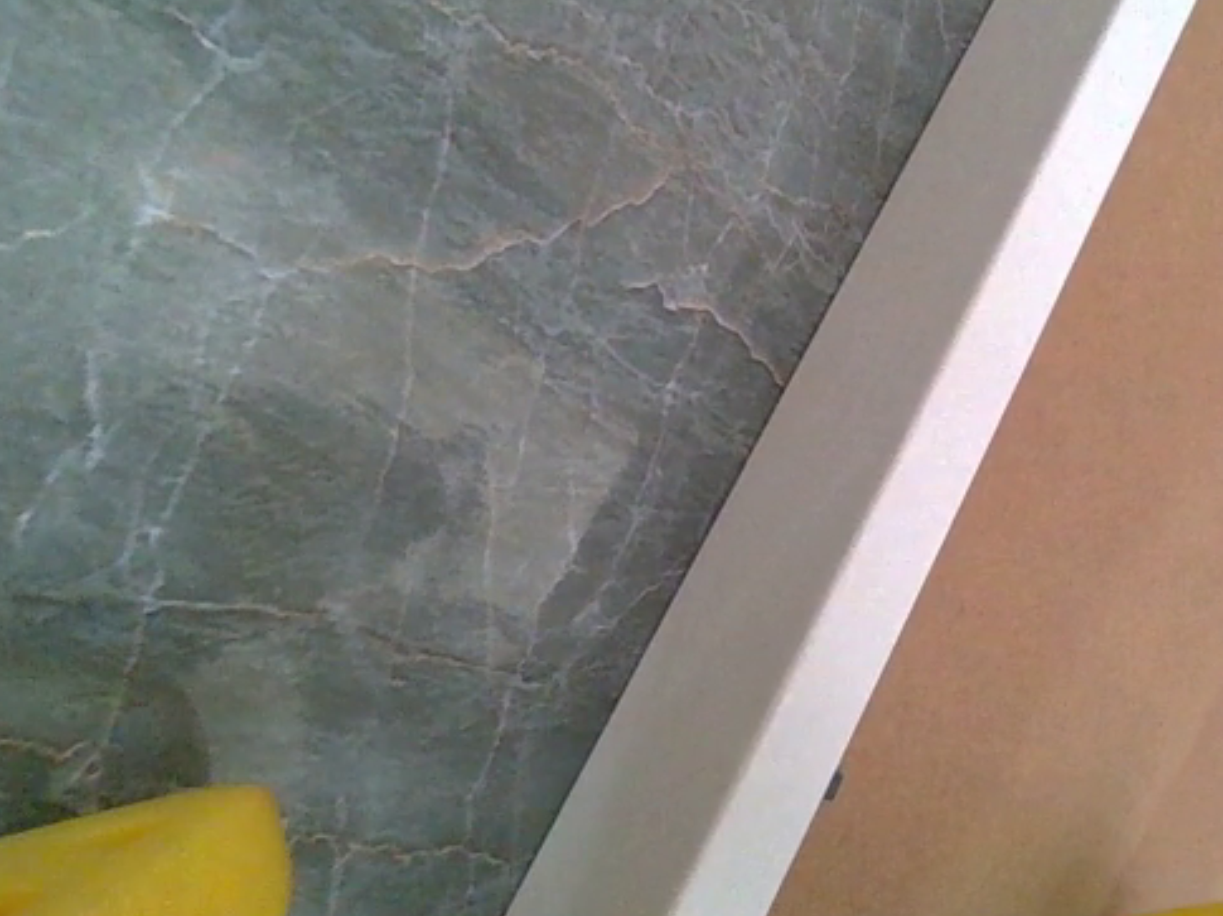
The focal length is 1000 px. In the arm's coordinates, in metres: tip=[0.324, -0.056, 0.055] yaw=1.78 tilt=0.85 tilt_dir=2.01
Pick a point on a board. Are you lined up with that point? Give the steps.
Board: at (1173, 490)
Spot straight below the gripper: (503, 682)
Gap right in the picture ≈ 0.160 m
Gap up in the picture ≈ -0.011 m (measured parallel to the ground, though from here the point appears above the landing spot)
Picture right, in the arm's axes = (cos(yaw), sin(yaw)) = (cos(1.78), sin(1.78)) = (-0.208, 0.978)
Picture up, in the arm's axes = (-sin(yaw), cos(yaw)) = (-0.978, -0.208)
Move = gap right × picture right + gap up × picture up = 0.160 × (-0.208, 0.978) + (-0.011) × (-0.978, -0.208) = (-0.023, 0.159) m
Target = tip + move = (0.324, -0.056) + (-0.023, 0.159) = (0.301, 0.103) m
Length of the move = √((-0.023)² + 0.159²) = 0.161 m
Lined up (within 0.02 m)? 0.161 ≥ 0.02, so no
